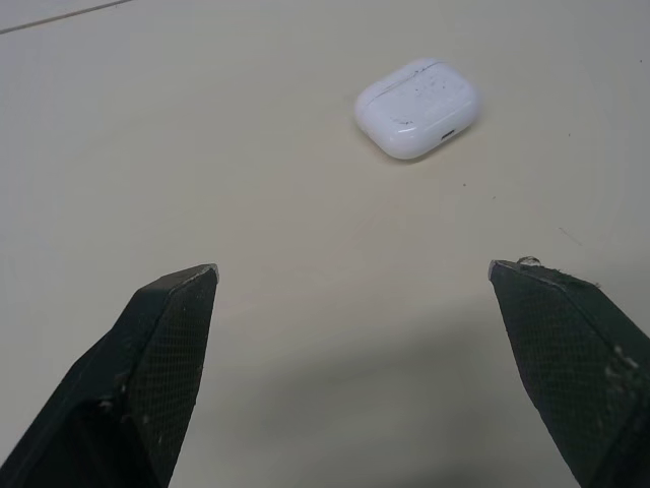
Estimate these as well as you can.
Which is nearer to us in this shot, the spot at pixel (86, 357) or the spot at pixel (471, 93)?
The spot at pixel (86, 357).
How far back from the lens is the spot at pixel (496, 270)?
About 99 millimetres.
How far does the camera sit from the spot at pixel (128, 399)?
About 57 millimetres.
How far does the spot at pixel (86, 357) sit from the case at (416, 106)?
About 143 millimetres.
